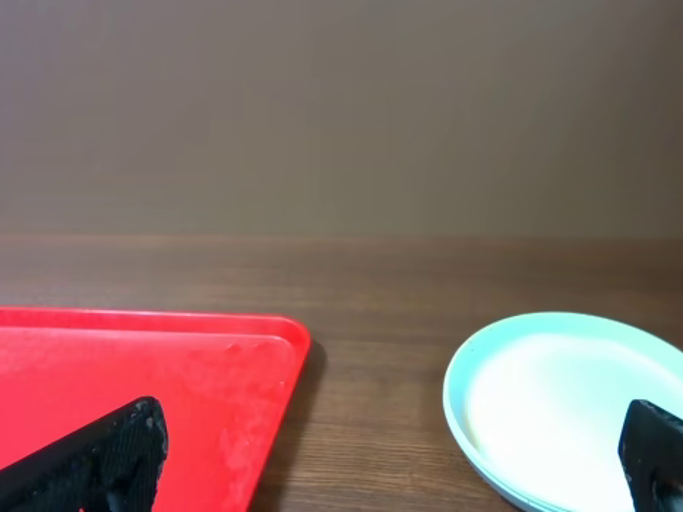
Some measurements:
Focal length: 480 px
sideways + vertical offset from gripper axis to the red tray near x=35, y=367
left 302mm / down 185mm
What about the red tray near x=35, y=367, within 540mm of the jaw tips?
yes
